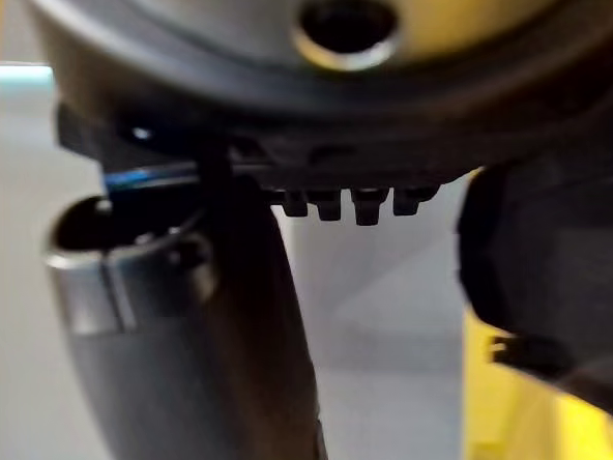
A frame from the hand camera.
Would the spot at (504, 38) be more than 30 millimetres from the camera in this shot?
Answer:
yes
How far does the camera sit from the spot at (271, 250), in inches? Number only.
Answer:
2.5
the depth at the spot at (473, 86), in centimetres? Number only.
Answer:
4.9
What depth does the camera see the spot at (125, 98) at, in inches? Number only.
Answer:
2.1
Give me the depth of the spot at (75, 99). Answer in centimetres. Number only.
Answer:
5.7
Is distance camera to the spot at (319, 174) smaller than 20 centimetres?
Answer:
yes
